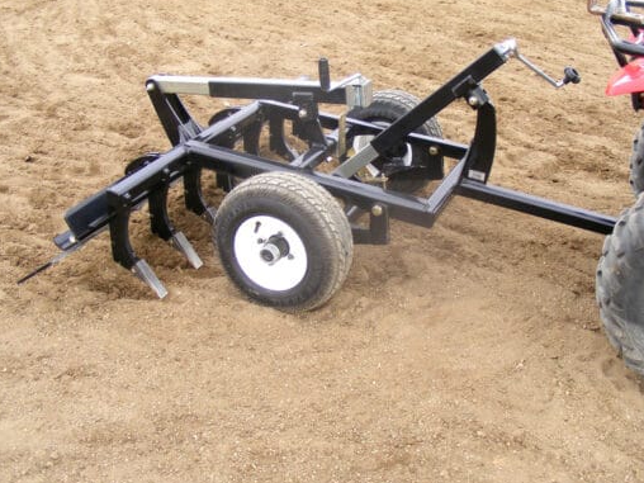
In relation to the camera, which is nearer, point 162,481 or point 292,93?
point 162,481

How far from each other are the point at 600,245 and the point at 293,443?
7.72 feet

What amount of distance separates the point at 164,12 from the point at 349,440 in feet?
22.8

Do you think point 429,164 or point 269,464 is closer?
point 269,464

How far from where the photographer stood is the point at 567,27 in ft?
25.9

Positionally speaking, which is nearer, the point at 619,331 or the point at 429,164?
the point at 619,331

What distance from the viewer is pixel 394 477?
3017mm

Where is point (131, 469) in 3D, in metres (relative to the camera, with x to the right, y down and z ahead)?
(-0.79, 0.94, 3.11)

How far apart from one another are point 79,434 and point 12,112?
3.94 meters

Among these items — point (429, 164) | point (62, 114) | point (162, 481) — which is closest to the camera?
point (162, 481)

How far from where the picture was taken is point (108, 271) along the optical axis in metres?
4.36

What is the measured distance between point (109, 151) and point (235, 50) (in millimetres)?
2446

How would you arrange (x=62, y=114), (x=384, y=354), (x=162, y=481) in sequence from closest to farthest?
(x=162, y=481) < (x=384, y=354) < (x=62, y=114)

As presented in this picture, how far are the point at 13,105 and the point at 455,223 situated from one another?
159 inches

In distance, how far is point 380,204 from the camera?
379 centimetres

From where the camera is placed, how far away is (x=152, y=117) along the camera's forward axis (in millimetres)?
6277

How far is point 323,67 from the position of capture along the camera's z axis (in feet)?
12.4

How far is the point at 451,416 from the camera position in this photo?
3.28 metres

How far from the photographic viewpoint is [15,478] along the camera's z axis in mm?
3110

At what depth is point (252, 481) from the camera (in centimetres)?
304

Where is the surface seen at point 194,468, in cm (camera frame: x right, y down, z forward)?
(-52, 93, 310)

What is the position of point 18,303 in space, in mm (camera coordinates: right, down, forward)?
(-1667, 341, 4151)

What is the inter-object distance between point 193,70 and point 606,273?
5.05m
